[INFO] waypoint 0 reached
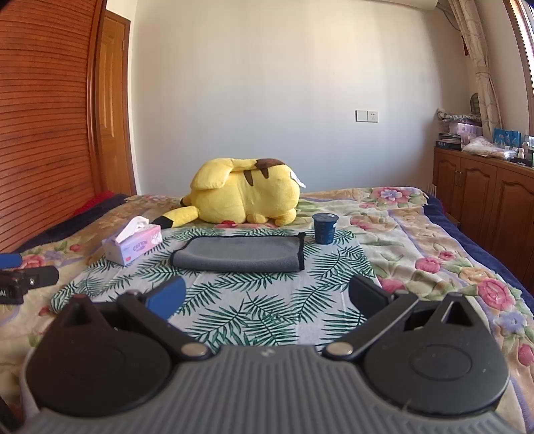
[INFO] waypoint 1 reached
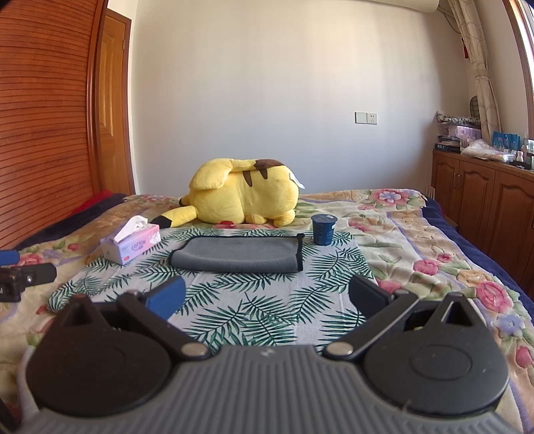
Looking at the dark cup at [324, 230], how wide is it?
52 millimetres.
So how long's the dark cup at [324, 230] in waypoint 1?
79 millimetres.
